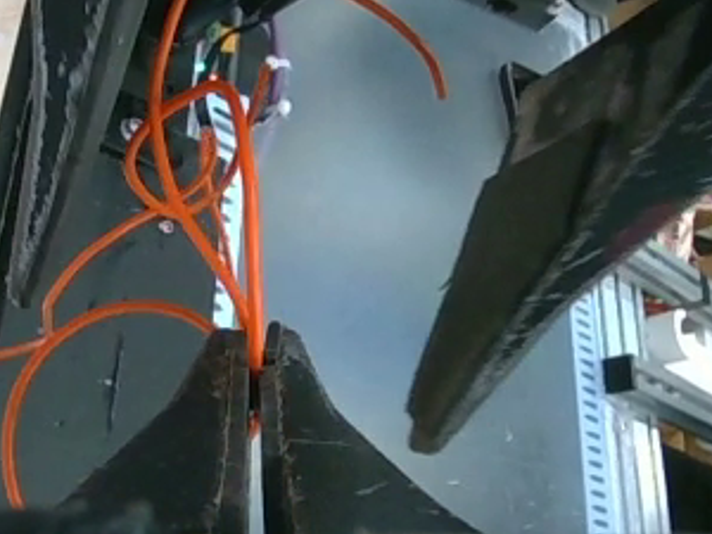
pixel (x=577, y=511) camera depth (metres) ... 0.681
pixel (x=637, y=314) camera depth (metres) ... 0.834
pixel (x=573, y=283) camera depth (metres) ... 0.148
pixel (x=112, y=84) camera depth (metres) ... 0.141
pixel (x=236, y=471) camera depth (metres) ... 0.090
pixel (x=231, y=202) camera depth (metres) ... 0.509
